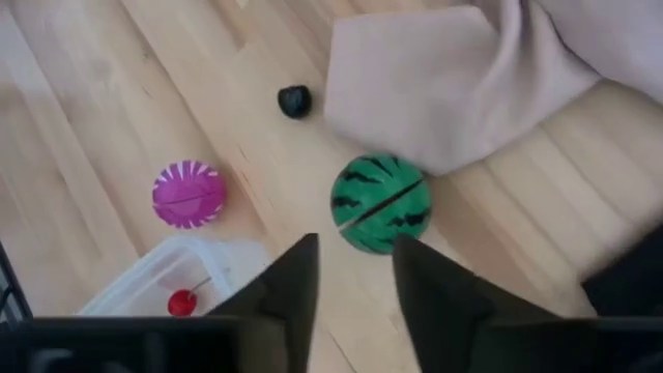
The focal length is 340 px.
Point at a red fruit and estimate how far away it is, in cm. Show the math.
Pixel: (182, 300)
Edge pixels: (168, 302), (196, 302)
Size in the image = 196 - 168 = 28 px
Real size ≈ 2.3 cm
Distance = focal length * real size / size in the image = 340 * 2.3 / 28 = 27.9 cm
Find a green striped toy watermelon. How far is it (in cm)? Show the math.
Pixel: (380, 195)
Edge pixels: (336, 224), (422, 181)
Size in the image = sqrt((422 - 336)^2 + (224 - 181)^2) = 96 px
Real size ≈ 5.7 cm
Distance = focal length * real size / size in the image = 340 * 5.7 / 96 = 20.2 cm
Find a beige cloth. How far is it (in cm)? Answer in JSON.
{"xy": [450, 77], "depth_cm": 19.9}
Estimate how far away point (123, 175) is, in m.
0.337
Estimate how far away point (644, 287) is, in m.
0.194
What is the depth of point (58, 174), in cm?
37.4
